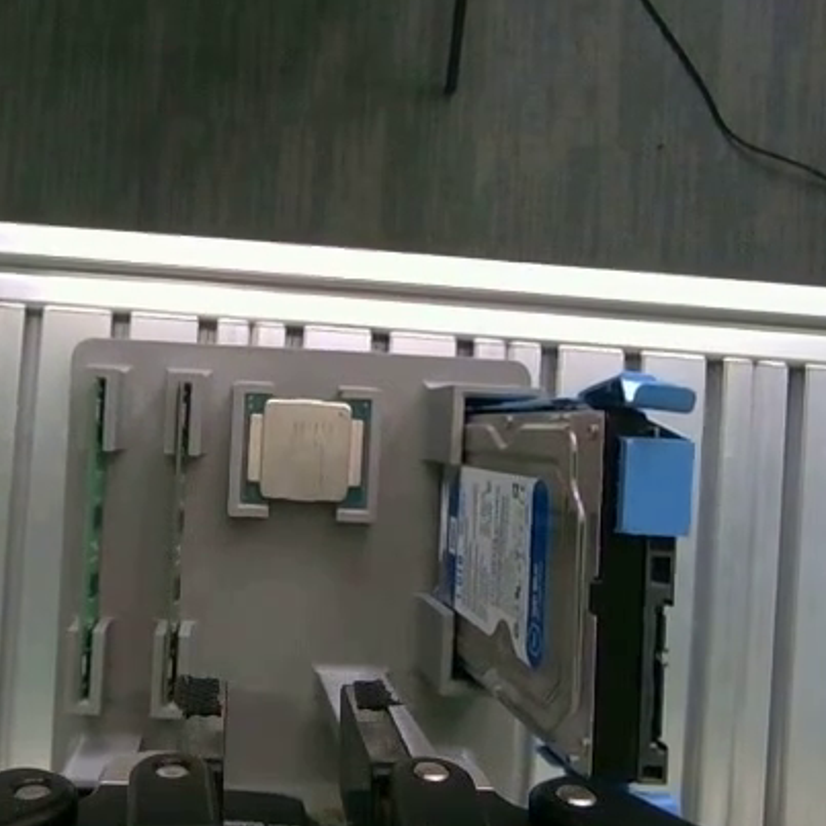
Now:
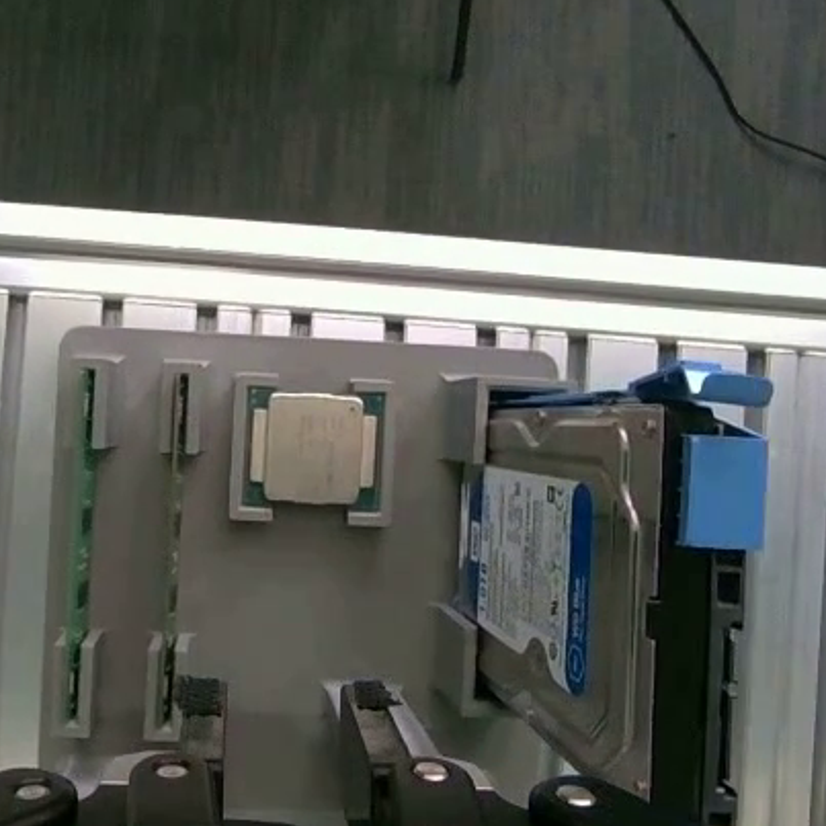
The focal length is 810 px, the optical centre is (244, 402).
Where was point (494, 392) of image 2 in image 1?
[470, 399]
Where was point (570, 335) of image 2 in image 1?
[543, 346]
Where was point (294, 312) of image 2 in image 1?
[288, 325]
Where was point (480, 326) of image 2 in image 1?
[460, 338]
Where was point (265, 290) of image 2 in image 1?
[262, 304]
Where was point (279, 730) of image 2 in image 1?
[274, 710]
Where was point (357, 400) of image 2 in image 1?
[346, 406]
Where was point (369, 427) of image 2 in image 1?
[357, 431]
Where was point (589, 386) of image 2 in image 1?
[558, 393]
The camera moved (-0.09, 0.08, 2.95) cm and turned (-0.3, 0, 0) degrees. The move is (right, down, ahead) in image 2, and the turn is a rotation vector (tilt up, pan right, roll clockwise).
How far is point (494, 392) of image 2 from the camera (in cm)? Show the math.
Match in image 1: (470, 399)
Lens distortion: small
Without the rotation = (470, 399) rotated by (0.3, 0, 0) degrees = (470, 395)
Parallax in x = 470 - 494 = -24 px
Pixels from centre = 470 - 244 = 226 px
Depth = (focal length * move right - pixels from centre * move ahead) / parallax = (810 * (-0.09) - 226 * 2.95) / (-24) = (-72.9 - 666.7) / (-24) = -739.6 / (-24) = 30.8 cm
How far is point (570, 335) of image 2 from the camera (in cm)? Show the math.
Match in image 1: (543, 346)
Lens distortion: small
Without the rotation = (543, 346) rotated by (0.3, 0, 0) degrees = (543, 342)
Parallax in x = 543 - 570 = -27 px
Pixels from centre = 543 - 244 = 299 px
Depth = (focal length * move right - pixels from centre * move ahead) / parallax = (810 * (-0.09) - 299 * 2.95) / (-27) = (-72.9 - 882.05) / (-27) = -954.95 / (-27) = 35.4 cm
